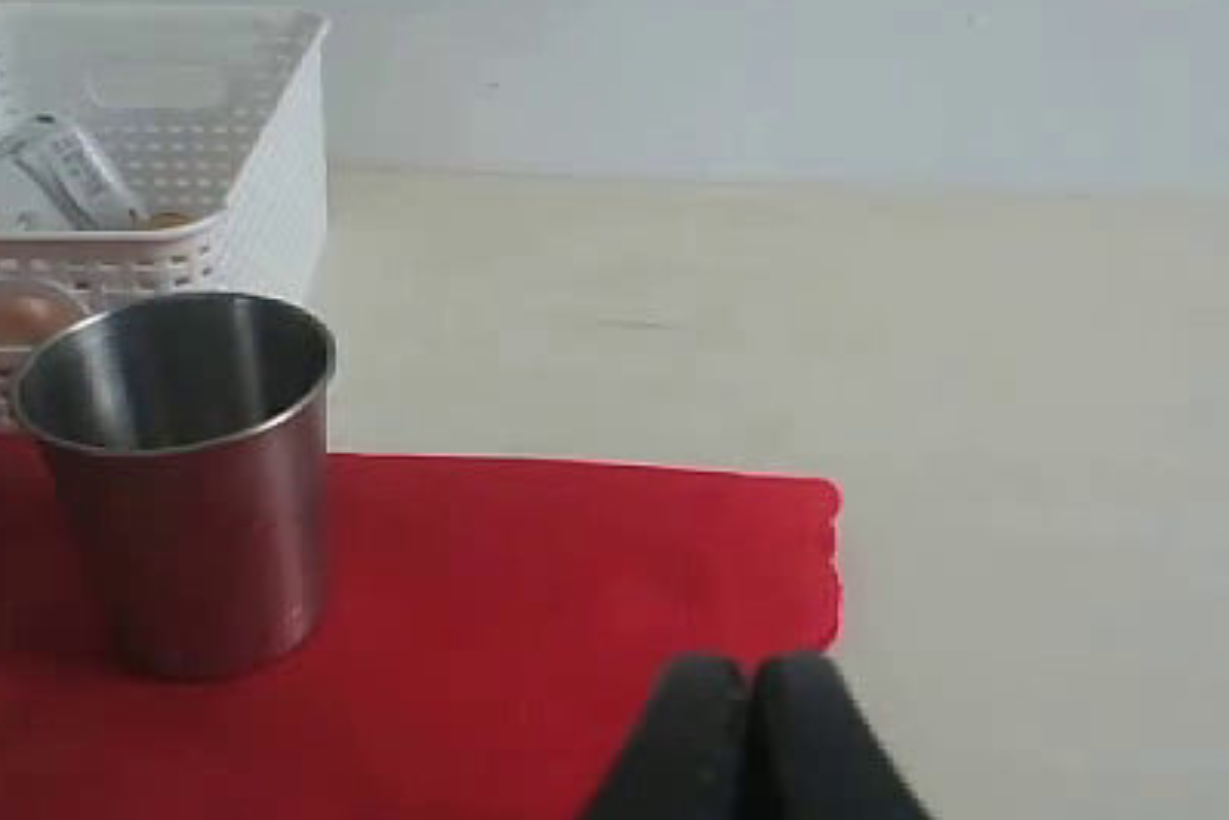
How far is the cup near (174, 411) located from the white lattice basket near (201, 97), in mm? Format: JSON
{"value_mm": 253}
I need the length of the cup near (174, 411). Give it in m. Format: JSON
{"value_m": 0.10}
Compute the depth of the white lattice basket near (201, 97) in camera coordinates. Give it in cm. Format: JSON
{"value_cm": 63}
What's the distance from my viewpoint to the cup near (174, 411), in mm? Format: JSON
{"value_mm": 416}
